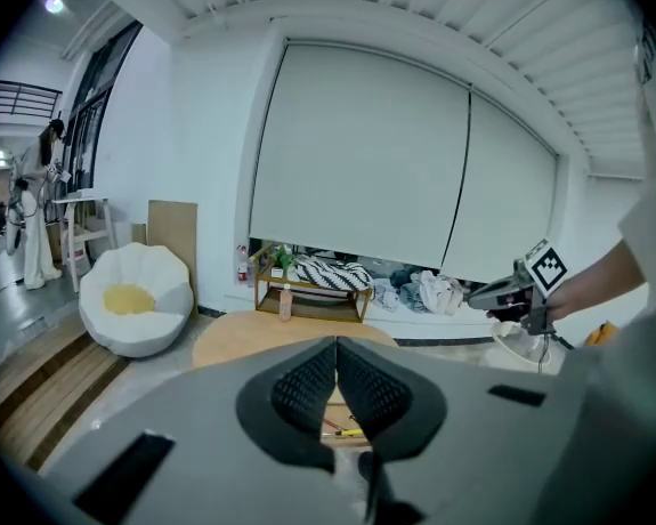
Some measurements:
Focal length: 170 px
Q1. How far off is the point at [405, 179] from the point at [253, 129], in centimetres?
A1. 126.1 centimetres

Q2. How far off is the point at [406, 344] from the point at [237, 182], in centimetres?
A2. 200.7 centimetres

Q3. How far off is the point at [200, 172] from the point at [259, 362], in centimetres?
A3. 155.6 centimetres

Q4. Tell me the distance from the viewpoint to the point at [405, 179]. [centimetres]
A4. 123.4 centimetres

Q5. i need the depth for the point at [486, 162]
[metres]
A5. 1.128 metres

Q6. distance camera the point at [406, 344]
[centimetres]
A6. 150.4 centimetres

